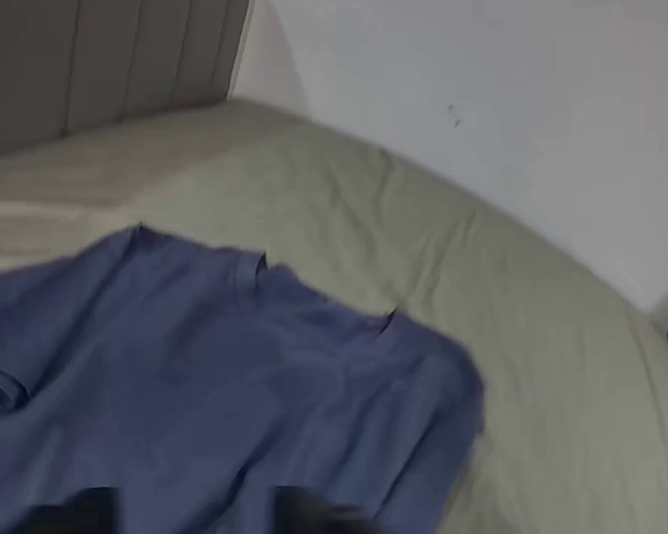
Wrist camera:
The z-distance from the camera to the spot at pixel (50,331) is 240 mm.
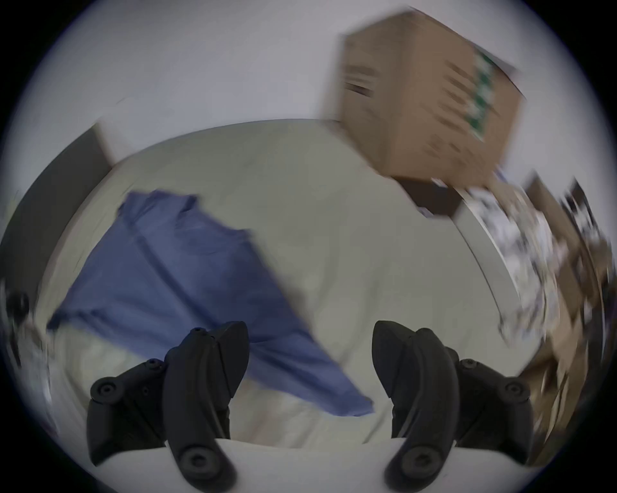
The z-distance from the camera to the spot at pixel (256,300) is 241 mm.
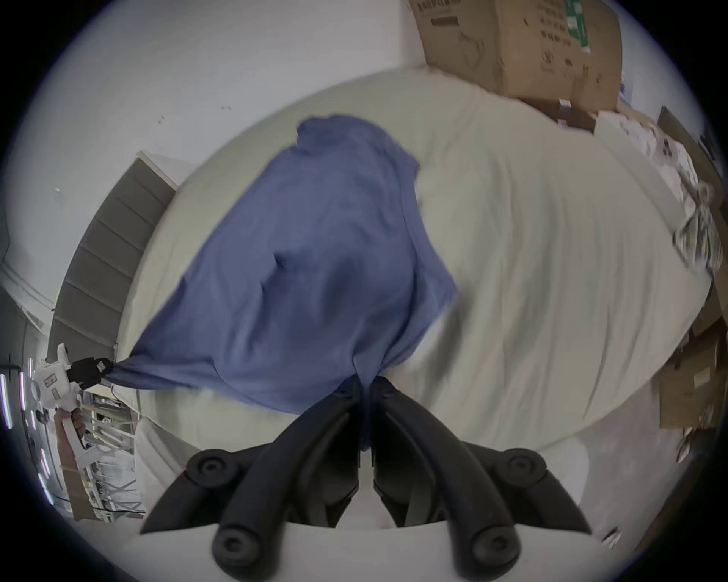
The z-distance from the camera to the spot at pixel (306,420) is 70 mm.
